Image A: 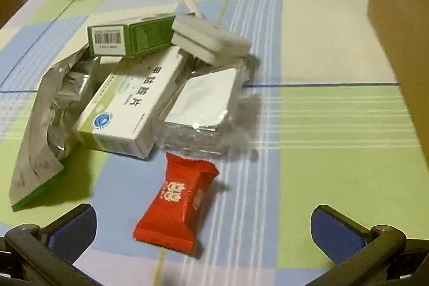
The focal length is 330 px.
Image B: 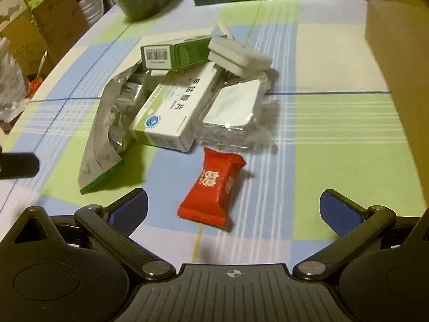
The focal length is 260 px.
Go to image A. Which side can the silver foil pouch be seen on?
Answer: Left
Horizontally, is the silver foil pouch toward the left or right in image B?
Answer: Left
